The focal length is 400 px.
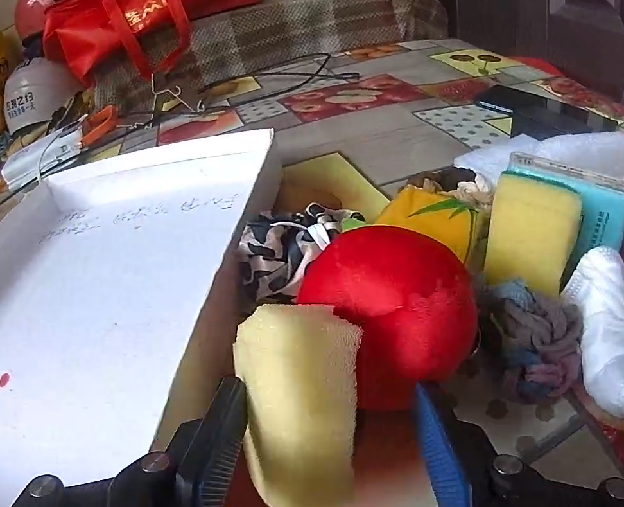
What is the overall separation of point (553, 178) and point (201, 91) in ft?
1.817

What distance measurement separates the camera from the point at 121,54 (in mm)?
607

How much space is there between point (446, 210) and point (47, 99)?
860 millimetres

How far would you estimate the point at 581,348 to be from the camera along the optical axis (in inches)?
4.96

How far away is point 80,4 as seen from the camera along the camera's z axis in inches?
21.34

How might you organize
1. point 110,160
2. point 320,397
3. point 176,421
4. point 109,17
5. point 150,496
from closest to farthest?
point 150,496 → point 320,397 → point 176,421 → point 110,160 → point 109,17

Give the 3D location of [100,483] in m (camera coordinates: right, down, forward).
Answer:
(-0.050, 0.051, 0.070)

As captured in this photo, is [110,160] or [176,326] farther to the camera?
[110,160]

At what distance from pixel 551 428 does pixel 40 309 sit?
0.305 metres

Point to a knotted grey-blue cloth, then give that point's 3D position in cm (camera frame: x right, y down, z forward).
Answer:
[533, 339], at (8.2, 3.0, 12.7)

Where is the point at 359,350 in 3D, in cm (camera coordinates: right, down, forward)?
(1.4, 2.9, 11.4)

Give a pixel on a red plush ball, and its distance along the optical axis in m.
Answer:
(394, 301), 0.110 m

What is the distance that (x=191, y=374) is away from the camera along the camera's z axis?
133mm

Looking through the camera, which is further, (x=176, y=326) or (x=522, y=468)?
(x=176, y=326)

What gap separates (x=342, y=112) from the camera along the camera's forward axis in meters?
0.412

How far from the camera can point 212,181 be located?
0.314m

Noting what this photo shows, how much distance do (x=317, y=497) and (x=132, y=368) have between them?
0.122 meters

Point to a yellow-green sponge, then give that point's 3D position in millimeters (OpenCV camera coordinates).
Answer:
(529, 231), at (99, -12, 162)

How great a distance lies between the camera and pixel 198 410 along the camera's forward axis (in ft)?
0.438

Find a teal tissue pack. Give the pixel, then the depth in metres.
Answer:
(599, 214), 0.167 metres

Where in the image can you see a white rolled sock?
[617, 334]

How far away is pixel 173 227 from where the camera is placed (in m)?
0.276

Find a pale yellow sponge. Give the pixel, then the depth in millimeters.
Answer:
[298, 398], 97 millimeters
